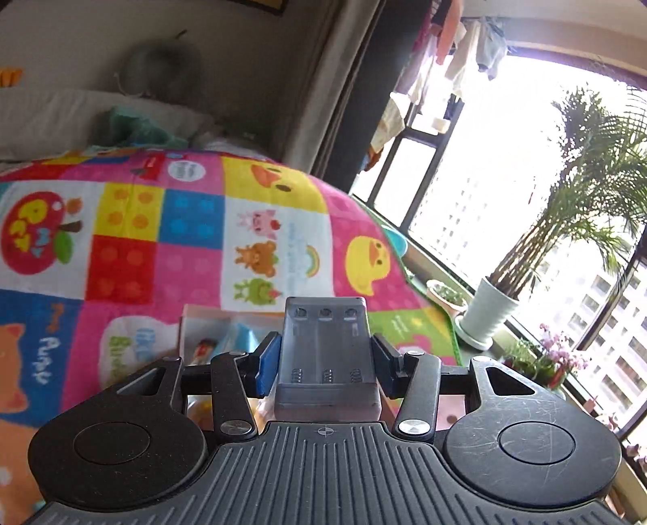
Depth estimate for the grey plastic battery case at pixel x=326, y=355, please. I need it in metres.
0.130 m
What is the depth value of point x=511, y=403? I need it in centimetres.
6.3 cm
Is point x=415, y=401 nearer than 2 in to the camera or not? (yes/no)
no
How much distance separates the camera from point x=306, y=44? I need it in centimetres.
78.6 cm
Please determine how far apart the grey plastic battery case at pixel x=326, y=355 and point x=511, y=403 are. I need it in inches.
3.3 in
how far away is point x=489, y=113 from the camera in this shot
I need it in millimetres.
2035 mm
